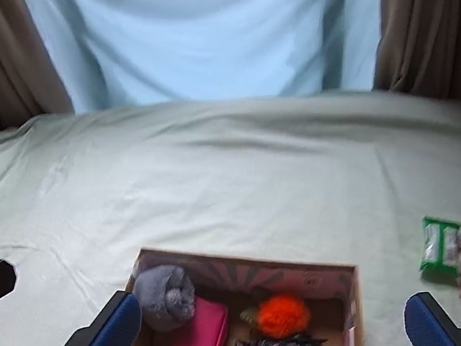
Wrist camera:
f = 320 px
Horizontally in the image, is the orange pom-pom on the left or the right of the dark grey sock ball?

right

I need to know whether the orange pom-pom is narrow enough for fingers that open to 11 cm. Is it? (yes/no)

yes

